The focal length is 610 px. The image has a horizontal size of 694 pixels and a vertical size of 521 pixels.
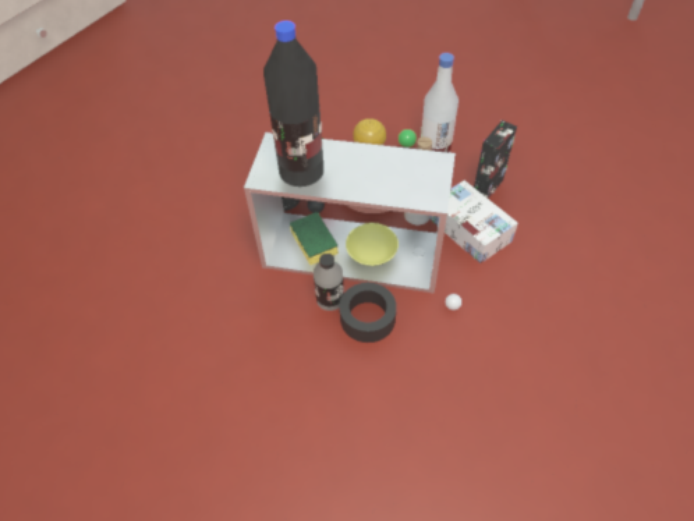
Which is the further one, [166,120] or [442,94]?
[166,120]

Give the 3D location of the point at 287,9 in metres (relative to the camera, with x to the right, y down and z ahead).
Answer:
(-0.192, -0.816, 1.976)

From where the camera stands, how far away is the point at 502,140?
1.341m

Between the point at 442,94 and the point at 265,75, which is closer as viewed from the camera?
the point at 265,75

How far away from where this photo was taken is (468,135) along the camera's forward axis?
1602 mm

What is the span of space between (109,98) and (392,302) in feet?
3.503

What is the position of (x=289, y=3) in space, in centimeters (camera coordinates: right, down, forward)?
(-19.0, -84.3, 199.5)

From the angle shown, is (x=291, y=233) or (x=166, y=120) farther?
(x=166, y=120)

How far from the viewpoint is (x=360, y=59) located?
1.807 meters

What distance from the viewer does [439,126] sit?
1419 mm

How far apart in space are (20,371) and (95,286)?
0.759ft

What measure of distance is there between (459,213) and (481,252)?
100 mm

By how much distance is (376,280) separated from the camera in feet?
4.356

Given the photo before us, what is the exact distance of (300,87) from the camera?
97.3 cm

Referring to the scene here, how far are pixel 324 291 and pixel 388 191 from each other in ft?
0.815

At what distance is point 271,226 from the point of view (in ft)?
4.422

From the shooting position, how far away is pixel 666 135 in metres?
1.583
